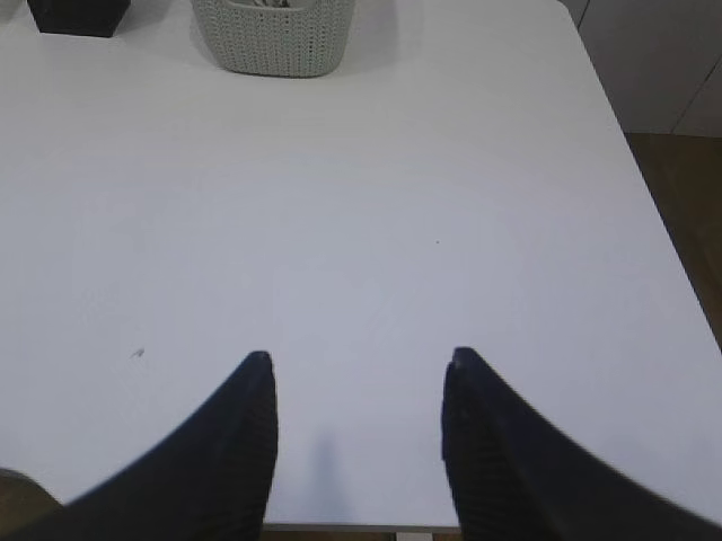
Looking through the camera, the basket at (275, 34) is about 49.2cm away.
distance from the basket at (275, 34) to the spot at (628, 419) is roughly 40.9cm
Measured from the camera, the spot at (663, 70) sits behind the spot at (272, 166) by 100.1cm.
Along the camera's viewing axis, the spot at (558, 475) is 7.3cm out.
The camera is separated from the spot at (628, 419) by 34.6cm.
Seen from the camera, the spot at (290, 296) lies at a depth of 38.4cm.
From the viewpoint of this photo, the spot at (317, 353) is 35.9cm away.
